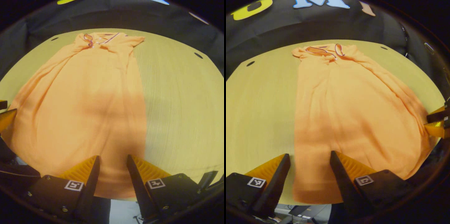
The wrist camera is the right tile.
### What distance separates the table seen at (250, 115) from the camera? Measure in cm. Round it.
approximately 16 cm

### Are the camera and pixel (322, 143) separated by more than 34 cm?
no

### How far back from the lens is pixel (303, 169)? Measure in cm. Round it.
approximately 12 cm

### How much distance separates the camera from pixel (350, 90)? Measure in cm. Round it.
approximately 22 cm

